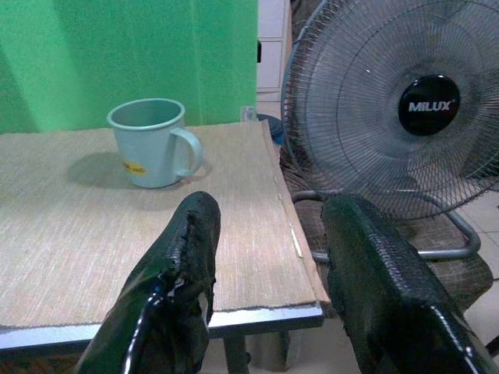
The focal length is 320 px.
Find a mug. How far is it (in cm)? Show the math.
Pixel: (154, 142)
Endpoints: (121, 153), (186, 129)
Apparent size = sqrt((186 - 121)^2 + (153 - 129)^2) = 69 px
Actual size: about 7.6 cm
Depth = focal length * actual size / apparent size = 320 * 7.6 / 69 = 35.2 cm
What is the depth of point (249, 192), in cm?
34.7
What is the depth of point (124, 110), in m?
0.36
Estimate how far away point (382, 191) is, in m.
0.57
